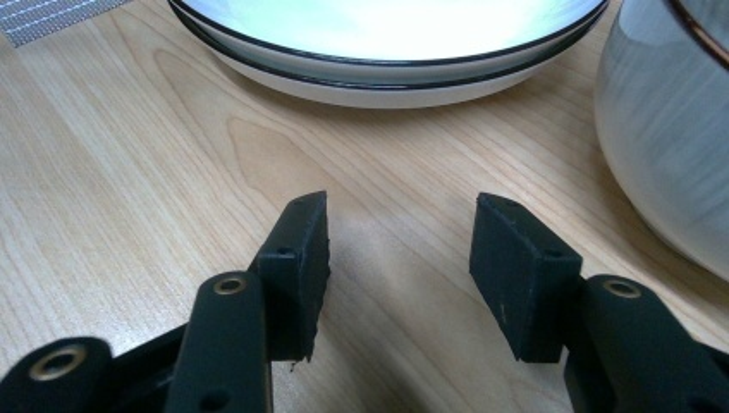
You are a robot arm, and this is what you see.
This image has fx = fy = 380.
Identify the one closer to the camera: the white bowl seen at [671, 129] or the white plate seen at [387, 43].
white bowl
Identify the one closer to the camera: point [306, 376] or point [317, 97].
point [306, 376]
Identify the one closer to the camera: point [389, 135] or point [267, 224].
point [267, 224]
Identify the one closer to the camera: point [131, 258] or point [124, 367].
point [124, 367]
